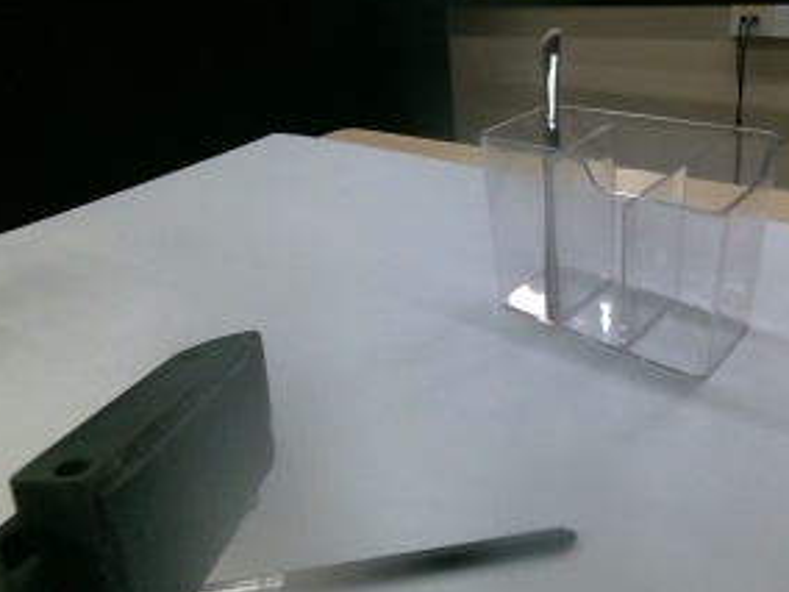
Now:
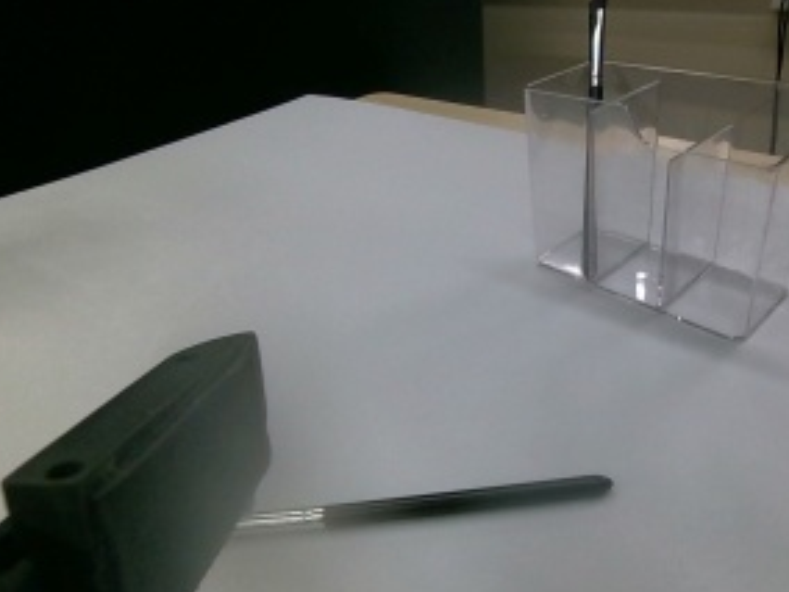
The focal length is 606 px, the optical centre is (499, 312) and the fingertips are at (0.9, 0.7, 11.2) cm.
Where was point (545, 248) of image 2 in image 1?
[509, 289]
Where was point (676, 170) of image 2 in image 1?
[631, 216]
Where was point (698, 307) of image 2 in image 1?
[661, 346]
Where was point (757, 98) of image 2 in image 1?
[708, 140]
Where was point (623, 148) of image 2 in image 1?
[581, 193]
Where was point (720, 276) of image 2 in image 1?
[682, 313]
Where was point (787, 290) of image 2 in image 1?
[747, 325]
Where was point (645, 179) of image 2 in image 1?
[604, 222]
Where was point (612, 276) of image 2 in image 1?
[576, 315]
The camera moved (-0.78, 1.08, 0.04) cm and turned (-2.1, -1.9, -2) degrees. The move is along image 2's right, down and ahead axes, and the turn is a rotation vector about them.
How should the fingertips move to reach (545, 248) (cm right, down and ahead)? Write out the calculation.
In image 1: (509, 289)
Lens distortion: small
With the camera's turn undone = (509, 289) rotated by (2.1, 1.9, 2) degrees = (530, 267)
Parallax in y = 267 - 248 = 19 px
Pixels from centre = 267 - 312 = -45 px
Depth = (focal length × move down - pixels from centre × move ahead) / parallax = (606 × 1.08 - (-45) × 0.04) / 19 = (654.48 - (-1.8)) / 19 = 656.28 / 19 = 34.5 cm
Right of the camera = (x - centre x) × depth / focal length = (545 - 499) × 34.5 / 606 = 2.6 cm
Down from the camera = (y - centre y) × depth / focal length = (248 - 312) × 34.5 / 606 = -3.6 cm
From the fingertips = (right, down, depth) - fingertips = (2.6, -3.6, 34.5) - (0.9, 0.7, 11.2) = (1.7, -4.3, 23.3) cm
If I closed now, would that point be between the fingertips? no
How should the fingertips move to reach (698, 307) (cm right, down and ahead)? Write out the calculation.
In image 1: (661, 346)
Lens distortion: small
With the camera's turn undone = (661, 346) rotated by (2.1, 1.9, 2) degrees = (682, 330)
Parallax in y = 330 - 307 = 23 px
Pixels from centre = 330 - 312 = 18 px
Depth = (focal length × move down - pixels from centre × move ahead) / parallax = (606 × 1.08 - 18 × 0.04) / 23 = (654.48 - 0.72) / 23 = 653.76 / 23 = 28.4 cm
Right of the camera = (x - centre x) × depth / focal length = (698 - 499) × 28.4 / 606 = 9.3 cm
Down from the camera = (y - centre y) × depth / focal length = (307 - 312) × 28.4 / 606 = -0.2 cm
From the fingertips = (right, down, depth) - fingertips = (9.3, -0.2, 28.4) - (0.9, 0.7, 11.2) = (8.4, -0.9, 17.2) cm
If I closed now, would that point be between the fingertips? no
